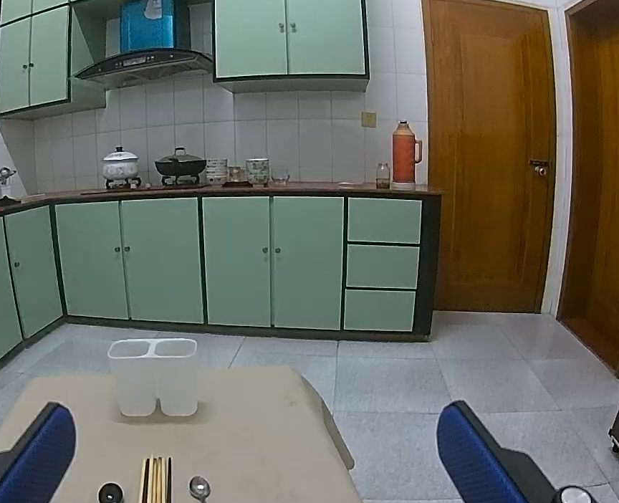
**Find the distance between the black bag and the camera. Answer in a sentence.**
I can't see the black bag here.

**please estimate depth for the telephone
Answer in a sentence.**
I can't find the telephone in this picture.

